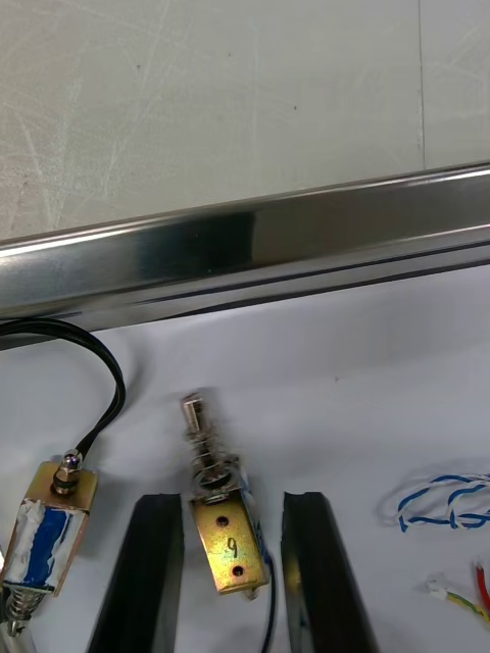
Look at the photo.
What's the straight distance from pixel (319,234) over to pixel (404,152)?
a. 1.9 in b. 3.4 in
a. 1.9 in
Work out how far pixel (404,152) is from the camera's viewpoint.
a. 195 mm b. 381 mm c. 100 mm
c. 100 mm
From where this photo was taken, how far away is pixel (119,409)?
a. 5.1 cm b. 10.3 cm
b. 10.3 cm
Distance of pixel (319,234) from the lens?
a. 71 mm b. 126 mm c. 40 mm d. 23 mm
a. 71 mm
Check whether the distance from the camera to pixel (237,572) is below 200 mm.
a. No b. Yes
b. Yes
